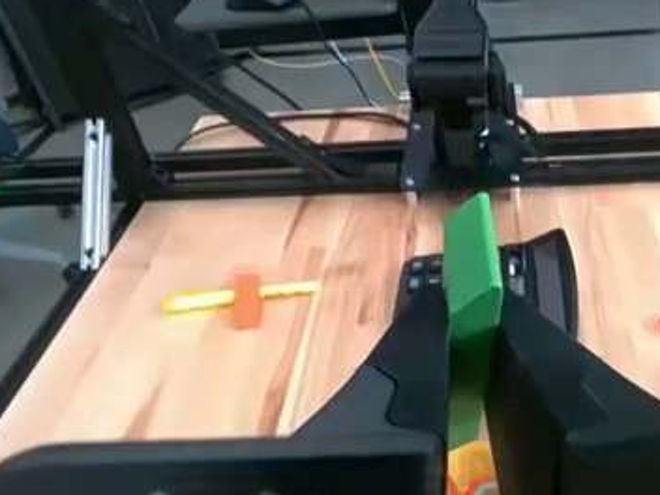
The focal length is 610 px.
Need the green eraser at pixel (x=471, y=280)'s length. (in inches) 1.5 in
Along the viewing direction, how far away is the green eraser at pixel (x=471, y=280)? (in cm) 9.2 cm
